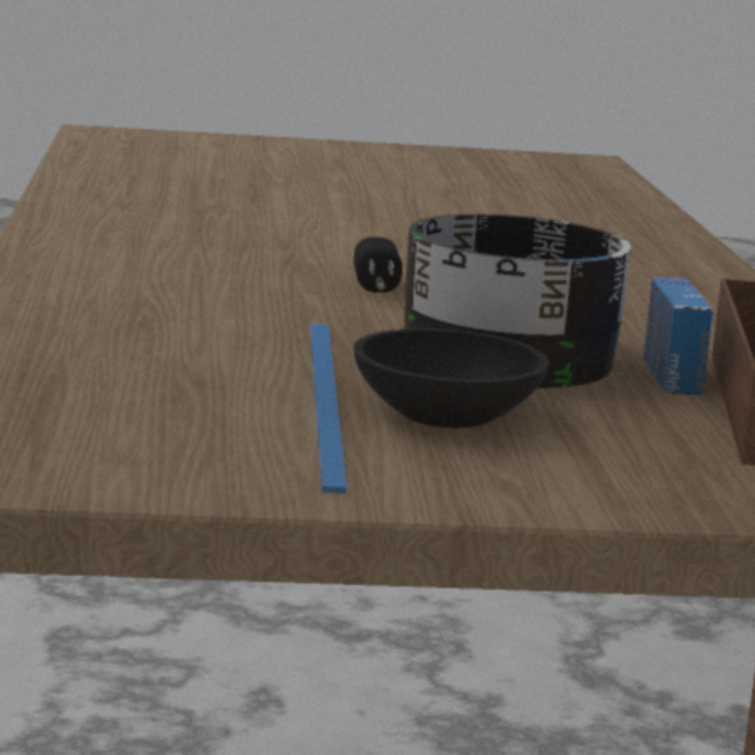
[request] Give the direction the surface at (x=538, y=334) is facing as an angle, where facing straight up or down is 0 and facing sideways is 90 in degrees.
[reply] 87°
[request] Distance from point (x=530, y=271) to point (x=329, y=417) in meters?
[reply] 0.149 meters
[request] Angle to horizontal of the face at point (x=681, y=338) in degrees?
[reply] 90°
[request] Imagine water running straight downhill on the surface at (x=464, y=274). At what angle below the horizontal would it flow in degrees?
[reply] 90°
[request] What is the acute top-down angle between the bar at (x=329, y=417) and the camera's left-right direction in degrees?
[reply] 87°
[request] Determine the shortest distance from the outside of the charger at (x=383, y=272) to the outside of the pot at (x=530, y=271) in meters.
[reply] 0.078 meters
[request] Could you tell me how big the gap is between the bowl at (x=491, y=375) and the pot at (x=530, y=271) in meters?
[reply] 0.013 meters
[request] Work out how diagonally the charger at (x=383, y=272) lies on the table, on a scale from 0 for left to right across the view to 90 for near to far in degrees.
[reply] 86°
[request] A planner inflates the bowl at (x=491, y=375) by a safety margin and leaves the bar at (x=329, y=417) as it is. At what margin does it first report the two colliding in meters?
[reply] 0.020 meters
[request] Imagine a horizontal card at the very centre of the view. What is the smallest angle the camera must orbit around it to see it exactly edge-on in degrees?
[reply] 16°
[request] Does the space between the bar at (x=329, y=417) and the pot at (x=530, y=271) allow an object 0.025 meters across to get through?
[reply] yes
